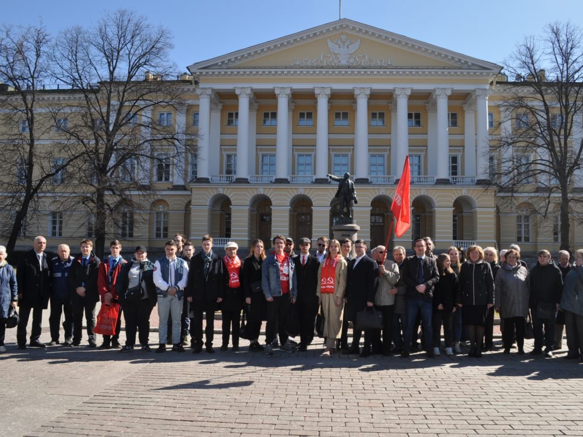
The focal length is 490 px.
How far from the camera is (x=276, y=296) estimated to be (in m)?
9.22

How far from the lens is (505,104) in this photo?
32342mm

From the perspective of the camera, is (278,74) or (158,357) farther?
(278,74)

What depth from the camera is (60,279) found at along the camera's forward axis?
394 inches

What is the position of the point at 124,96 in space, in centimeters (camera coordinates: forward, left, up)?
(3105, 1057, 774)

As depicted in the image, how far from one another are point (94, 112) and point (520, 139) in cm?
2984

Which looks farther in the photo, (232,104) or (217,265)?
(232,104)

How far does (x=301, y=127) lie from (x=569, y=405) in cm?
3627

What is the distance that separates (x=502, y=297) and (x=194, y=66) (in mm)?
33066

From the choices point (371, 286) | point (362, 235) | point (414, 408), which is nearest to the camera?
point (414, 408)

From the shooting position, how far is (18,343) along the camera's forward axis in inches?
374

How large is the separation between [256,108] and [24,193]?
18566mm

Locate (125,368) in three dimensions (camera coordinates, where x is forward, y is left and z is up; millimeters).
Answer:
(8042, 2728, -2458)

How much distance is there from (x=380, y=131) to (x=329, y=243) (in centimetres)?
3199

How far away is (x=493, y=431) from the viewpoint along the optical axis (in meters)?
5.23

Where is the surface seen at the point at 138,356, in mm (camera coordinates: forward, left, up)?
(8946, 2790, -2530)

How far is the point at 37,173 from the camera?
41918mm

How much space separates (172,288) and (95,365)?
6.20ft

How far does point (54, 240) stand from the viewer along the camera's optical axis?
41.9m

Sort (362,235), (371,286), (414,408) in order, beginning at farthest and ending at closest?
(362,235), (371,286), (414,408)

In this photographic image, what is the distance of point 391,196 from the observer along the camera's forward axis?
36729 millimetres

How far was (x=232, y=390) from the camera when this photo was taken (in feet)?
22.2

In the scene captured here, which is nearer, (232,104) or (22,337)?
(22,337)
